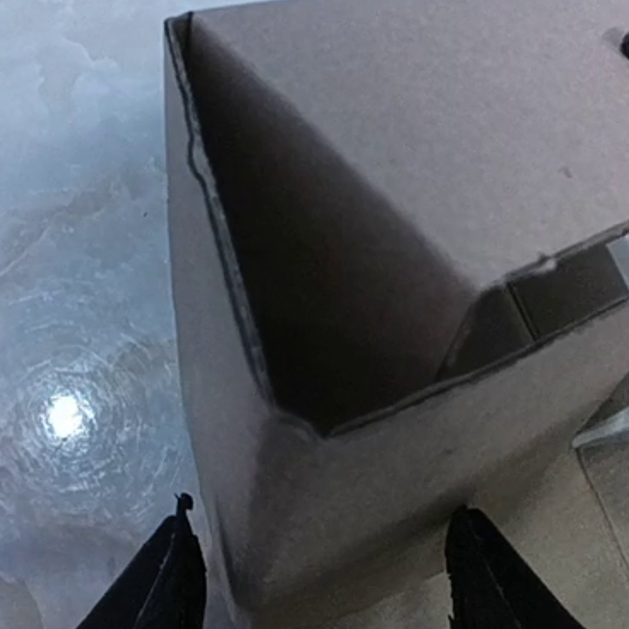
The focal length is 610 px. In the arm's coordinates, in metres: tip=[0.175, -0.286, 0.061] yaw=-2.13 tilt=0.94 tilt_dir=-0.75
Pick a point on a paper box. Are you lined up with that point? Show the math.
Paper box: pixel (452, 154)
Going straight down, the gripper lands at: (269, 533)
Gap right in the picture ≈ 0.001 m
Gap up in the picture ≈ 0.040 m
Picture right, in the arm's axes = (cos(yaw), sin(yaw)) = (cos(-2.13), sin(-2.13)) = (-0.531, -0.848)
Picture up, in the arm's axes = (-sin(yaw), cos(yaw)) = (0.848, -0.531)
Move = gap right × picture right + gap up × picture up = 0.001 × (-0.531, -0.848) + 0.040 × (0.848, -0.531) = (0.033, -0.022) m
New position = tip + move = (0.175, -0.286) + (0.033, -0.022) = (0.208, -0.308) m
Distance to move = √(0.033² + (-0.022)²) = 0.040 m
Lined up (within 0.02 m)? 0.040 ≥ 0.02, so no
